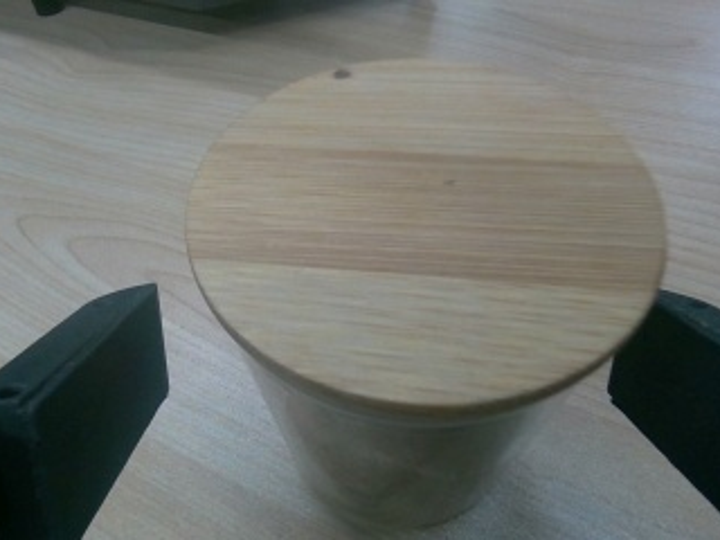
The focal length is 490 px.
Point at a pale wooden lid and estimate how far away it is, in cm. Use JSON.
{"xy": [424, 232], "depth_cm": 6.4}
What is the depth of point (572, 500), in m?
0.12
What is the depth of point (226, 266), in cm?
6.3
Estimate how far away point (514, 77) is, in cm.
8.3
